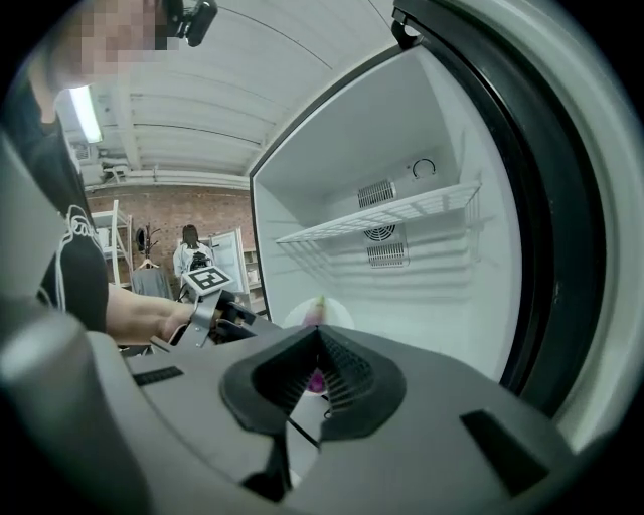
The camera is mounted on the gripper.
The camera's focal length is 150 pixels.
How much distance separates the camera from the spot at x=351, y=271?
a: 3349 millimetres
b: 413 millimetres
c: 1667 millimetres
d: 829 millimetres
b
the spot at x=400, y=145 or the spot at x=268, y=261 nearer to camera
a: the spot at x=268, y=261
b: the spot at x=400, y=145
b
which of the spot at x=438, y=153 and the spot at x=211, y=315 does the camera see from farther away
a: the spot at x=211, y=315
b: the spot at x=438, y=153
b
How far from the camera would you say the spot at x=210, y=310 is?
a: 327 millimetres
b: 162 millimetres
b
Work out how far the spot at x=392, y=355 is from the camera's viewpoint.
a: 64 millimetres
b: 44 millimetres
a
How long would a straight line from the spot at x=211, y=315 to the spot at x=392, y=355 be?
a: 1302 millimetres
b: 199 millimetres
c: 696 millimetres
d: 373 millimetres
b
